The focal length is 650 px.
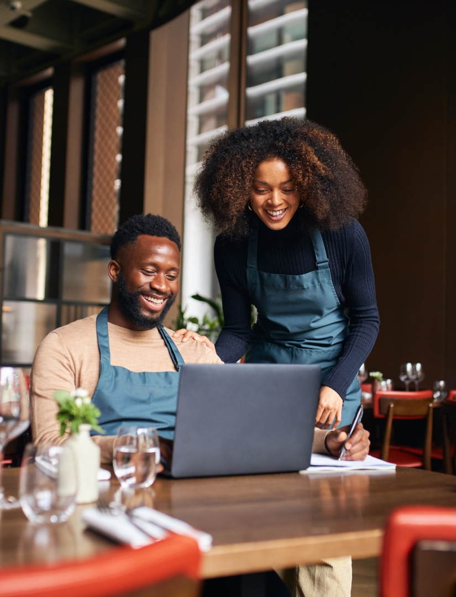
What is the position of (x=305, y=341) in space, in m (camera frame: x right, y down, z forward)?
(0.24, 0.13, 2.04)

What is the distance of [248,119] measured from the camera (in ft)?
22.7

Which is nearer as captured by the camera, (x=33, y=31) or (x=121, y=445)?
(x=121, y=445)

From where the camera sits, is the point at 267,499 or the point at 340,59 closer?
the point at 267,499

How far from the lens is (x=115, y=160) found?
26.2 ft

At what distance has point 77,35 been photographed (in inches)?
327

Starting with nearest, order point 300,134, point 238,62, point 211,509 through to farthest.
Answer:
point 211,509
point 300,134
point 238,62

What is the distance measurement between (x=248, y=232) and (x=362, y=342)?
509 mm

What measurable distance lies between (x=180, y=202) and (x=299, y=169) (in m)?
5.53

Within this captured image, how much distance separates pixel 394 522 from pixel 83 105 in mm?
8337

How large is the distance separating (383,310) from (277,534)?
4788 millimetres

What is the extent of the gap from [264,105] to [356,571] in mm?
4906

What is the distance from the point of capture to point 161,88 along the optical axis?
7.29 meters

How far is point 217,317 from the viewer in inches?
251

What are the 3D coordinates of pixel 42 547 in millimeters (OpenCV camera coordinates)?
(-244, 328, 860)

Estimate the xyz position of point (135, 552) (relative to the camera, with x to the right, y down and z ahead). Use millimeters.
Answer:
(-81, 222, 571)

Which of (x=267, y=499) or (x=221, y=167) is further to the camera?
(x=221, y=167)

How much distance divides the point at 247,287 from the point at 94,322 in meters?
0.54

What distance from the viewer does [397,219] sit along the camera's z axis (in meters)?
5.54

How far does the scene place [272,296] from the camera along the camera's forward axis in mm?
2078

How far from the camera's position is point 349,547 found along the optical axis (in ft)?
3.13

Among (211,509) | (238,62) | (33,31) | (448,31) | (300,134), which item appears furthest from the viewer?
(33,31)

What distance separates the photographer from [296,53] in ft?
21.4
